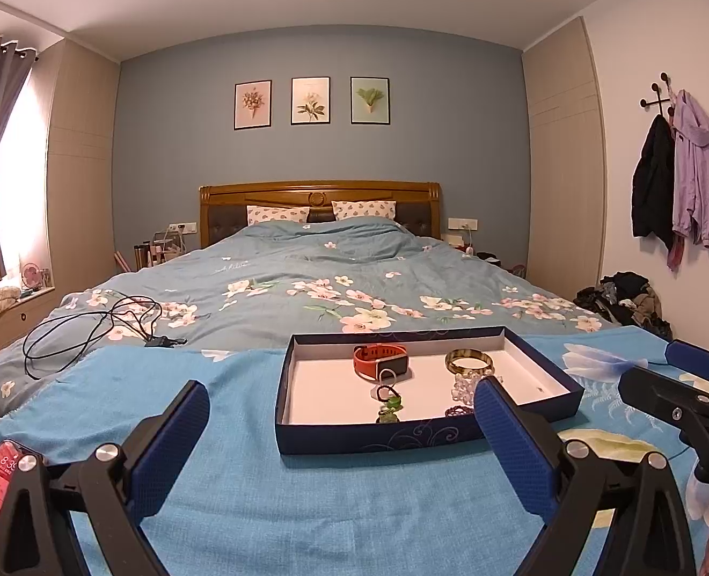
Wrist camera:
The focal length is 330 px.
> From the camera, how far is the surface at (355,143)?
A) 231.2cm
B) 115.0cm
A) 231.2cm
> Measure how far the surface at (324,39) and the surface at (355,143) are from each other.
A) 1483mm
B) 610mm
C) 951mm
C) 951mm
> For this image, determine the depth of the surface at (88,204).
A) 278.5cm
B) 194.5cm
B) 194.5cm
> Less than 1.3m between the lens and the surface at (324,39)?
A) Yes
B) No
B) No
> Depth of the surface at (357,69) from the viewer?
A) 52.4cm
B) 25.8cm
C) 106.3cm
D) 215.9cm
D) 215.9cm
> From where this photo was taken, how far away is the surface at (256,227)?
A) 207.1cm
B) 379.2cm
A) 207.1cm
